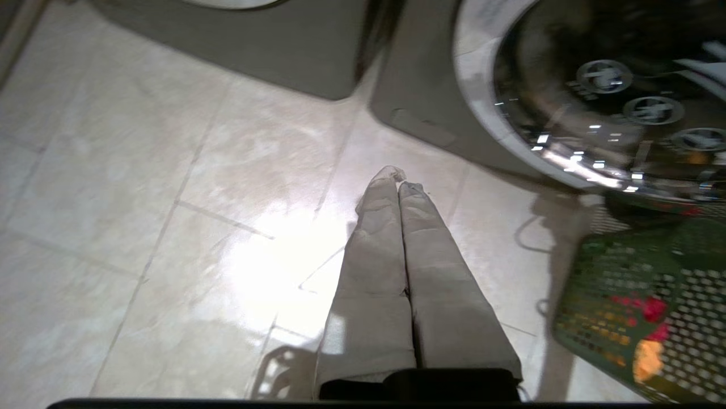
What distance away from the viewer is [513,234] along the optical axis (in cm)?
103.6

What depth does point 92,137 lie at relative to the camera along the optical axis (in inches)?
37.12

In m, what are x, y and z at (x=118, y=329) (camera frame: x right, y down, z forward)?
(-0.607, 0.298, 0.909)

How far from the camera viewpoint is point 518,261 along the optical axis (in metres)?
1.03

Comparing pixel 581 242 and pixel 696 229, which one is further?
pixel 581 242

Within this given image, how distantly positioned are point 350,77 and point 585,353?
84.7 centimetres

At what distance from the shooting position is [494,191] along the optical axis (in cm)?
104.3

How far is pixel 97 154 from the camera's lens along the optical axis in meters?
0.94

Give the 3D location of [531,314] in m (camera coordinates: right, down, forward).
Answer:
(0.464, 0.293, 1.018)

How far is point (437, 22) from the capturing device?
21.96 inches

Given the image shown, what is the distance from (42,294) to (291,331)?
61.4 centimetres

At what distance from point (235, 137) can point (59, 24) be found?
1.764 feet

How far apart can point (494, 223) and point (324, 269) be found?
488mm

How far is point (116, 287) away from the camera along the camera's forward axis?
0.92m

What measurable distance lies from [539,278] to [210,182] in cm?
93.1

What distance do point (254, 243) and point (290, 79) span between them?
16.82 inches

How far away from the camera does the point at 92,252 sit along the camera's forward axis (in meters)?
0.92

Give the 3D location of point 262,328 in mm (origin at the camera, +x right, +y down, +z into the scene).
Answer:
(-257, 305, 942)

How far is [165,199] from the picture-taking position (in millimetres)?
948
